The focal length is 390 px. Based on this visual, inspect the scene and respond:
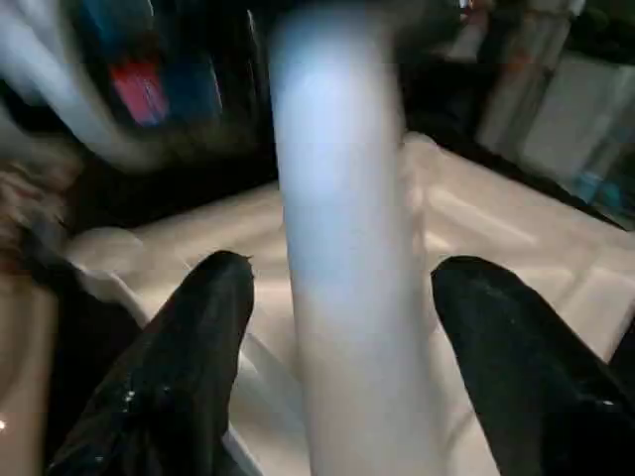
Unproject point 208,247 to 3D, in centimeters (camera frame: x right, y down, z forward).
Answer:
(-9.8, 0.4, 36.2)

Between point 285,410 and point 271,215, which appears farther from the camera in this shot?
point 271,215

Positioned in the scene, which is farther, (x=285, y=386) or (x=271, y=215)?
(x=271, y=215)

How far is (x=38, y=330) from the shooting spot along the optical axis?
0.286 m

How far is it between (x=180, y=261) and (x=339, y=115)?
0.908 ft

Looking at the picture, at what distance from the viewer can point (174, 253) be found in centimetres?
34.5

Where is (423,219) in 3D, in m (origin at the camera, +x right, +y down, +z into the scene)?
(0.125, -0.027, 0.463)

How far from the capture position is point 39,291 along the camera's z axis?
31.1cm

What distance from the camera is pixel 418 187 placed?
0.514m

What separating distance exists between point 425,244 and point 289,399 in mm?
239

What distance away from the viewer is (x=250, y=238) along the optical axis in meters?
0.382

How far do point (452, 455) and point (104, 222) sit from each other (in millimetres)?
389

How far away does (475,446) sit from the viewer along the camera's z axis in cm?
24.1

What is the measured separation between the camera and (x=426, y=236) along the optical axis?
437mm

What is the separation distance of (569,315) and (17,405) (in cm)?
42.9

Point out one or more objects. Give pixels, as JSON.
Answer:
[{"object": "leg", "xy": [342, 297]}]

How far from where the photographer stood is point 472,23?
1.327 m
